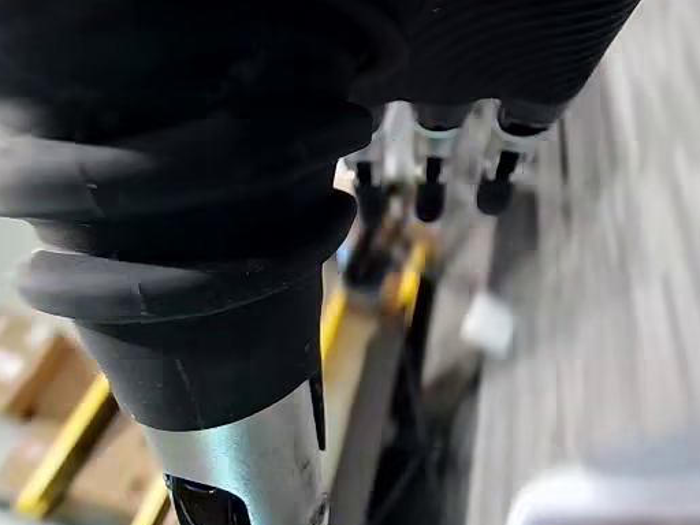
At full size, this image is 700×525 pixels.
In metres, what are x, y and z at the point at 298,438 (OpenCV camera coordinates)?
(-0.011, 0.038, 0.090)

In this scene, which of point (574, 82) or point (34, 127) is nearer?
point (34, 127)

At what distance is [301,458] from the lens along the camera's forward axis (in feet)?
0.309

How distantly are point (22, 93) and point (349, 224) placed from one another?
50 mm

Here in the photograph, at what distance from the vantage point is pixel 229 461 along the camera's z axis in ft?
0.273

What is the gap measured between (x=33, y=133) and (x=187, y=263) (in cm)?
2.4

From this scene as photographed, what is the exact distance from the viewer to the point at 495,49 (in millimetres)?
73

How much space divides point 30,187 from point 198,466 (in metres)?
0.059

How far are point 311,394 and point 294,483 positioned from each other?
0.077 feet

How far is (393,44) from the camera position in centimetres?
6.4

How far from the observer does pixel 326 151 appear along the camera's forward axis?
2.56 inches

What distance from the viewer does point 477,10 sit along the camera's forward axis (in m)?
0.065

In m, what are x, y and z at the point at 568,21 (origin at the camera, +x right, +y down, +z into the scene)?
(0.037, -0.040, 0.068)

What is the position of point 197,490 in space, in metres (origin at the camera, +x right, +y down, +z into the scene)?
(-0.031, 0.046, 0.085)

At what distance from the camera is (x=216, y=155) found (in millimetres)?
54

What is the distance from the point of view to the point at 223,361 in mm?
71

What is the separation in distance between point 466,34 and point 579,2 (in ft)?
0.058

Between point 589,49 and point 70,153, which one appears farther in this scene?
point 589,49

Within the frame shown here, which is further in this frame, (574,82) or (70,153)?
(574,82)

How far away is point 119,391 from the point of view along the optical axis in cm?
7.5
